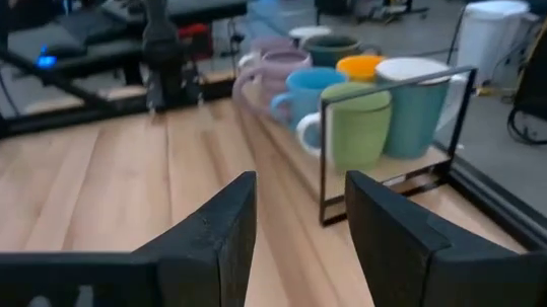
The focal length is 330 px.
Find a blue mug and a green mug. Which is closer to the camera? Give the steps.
Blue mug: pixel (309, 80), depth ≈ 51.0 cm
Green mug: pixel (358, 118), depth ≈ 37.3 cm
Comparison: 37.3 < 51.0
Answer: green mug
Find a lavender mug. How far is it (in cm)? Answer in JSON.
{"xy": [281, 62], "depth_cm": 56.3}
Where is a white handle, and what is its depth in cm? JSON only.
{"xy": [311, 120], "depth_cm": 40.3}
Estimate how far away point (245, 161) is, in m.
0.557
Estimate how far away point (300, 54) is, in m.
0.556
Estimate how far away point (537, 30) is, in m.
2.197
